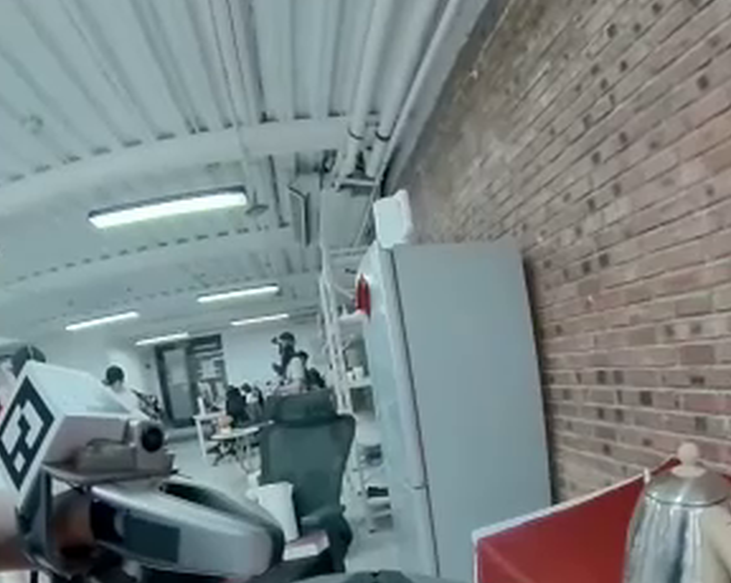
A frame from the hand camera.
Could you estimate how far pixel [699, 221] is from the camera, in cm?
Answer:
73.2
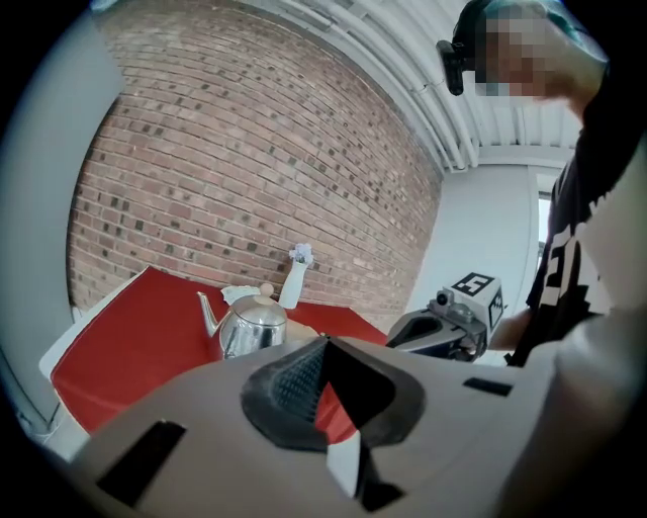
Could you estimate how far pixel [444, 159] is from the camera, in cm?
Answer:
146.6
